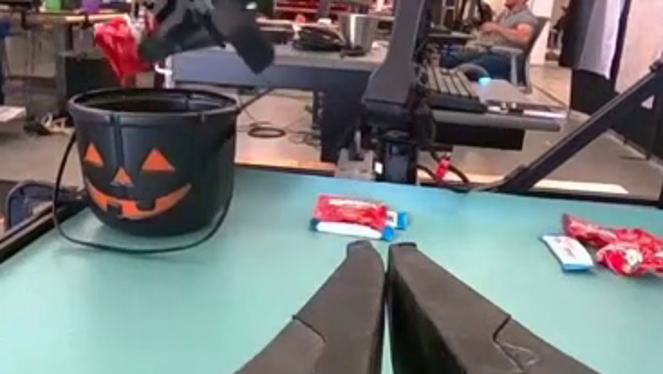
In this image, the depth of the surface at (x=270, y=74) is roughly 42 in.
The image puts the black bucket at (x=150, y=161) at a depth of 22 in.
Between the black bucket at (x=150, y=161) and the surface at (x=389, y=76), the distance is 13 in.
